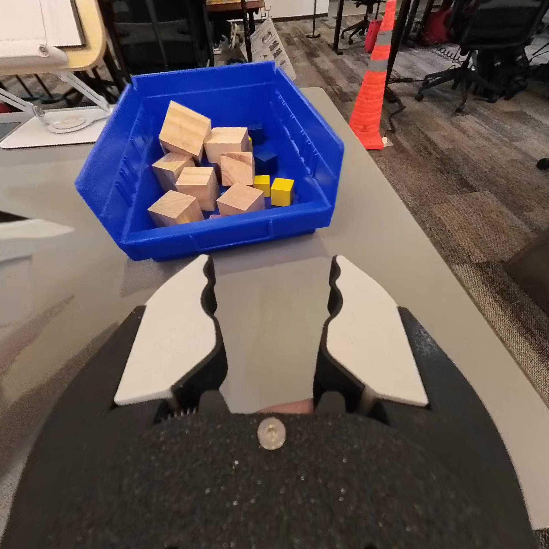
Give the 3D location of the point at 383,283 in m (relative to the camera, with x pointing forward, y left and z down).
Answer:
(0.230, -0.109, 0.009)

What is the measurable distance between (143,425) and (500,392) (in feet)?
0.771

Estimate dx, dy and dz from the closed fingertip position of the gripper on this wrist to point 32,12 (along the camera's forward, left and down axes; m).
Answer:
(0.170, 0.328, -0.347)

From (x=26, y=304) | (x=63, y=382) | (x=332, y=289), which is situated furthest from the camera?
(x=63, y=382)

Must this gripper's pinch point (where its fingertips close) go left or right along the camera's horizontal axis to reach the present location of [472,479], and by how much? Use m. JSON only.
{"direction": "right", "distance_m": 0.041}

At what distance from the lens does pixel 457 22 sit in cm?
181.5

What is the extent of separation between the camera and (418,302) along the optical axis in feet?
0.709

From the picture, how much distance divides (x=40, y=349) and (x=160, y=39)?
5.491 feet

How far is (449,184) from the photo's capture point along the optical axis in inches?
56.26

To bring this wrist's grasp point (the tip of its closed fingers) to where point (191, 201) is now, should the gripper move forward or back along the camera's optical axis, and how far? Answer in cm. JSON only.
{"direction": "forward", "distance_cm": 11.1}

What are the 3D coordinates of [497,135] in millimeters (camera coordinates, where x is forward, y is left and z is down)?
(1741, -1687, -1052)

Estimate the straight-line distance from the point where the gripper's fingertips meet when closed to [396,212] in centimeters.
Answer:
22.5

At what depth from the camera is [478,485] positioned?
46 millimetres

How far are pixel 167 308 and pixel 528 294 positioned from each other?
55.44 inches

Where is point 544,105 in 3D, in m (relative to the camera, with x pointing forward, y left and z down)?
(2.007, -2.351, -1.476)

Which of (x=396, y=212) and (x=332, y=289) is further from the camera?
(x=396, y=212)

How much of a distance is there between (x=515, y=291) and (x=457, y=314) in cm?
115.5

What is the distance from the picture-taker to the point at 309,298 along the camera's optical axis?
22.4 cm

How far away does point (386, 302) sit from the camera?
0.300 feet

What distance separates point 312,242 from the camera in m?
0.267

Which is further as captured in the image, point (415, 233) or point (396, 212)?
point (396, 212)

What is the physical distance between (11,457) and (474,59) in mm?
3493

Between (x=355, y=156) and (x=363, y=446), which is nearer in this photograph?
(x=363, y=446)

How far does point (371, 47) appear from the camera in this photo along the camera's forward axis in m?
3.142

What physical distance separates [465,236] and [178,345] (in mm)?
1501

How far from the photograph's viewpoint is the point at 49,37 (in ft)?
1.061

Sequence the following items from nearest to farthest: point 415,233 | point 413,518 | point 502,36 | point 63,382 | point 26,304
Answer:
1. point 413,518
2. point 26,304
3. point 63,382
4. point 415,233
5. point 502,36
